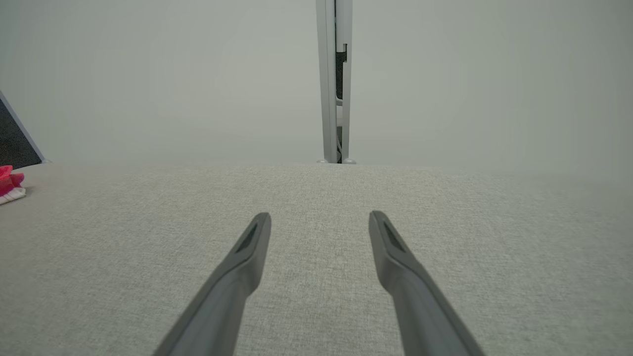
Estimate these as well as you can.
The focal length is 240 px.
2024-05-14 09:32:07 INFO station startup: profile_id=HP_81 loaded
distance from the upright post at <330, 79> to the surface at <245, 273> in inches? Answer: 21.8 in
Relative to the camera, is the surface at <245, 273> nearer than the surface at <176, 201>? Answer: yes
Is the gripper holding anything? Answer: No, there is nothing between its fingers.
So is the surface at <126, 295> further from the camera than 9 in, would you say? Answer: no
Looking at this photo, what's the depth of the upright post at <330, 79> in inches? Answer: 21.6 in
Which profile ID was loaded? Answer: The profile ID loaded was HP_81.
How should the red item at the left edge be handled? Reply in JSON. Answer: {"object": "red item", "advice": "move left to see it fully, then grip it gently"}
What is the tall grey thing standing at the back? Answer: An upright metal post
